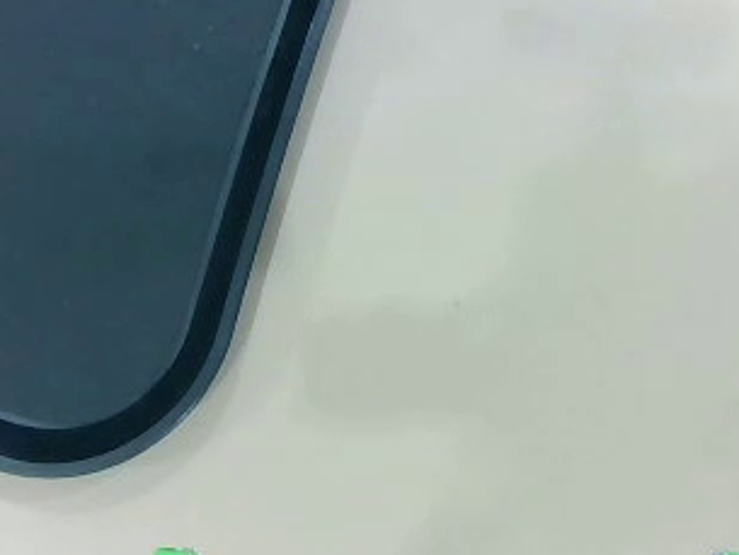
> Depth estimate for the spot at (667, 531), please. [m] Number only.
0.297
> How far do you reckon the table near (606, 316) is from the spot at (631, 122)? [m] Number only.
0.073
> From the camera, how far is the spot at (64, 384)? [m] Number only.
0.268
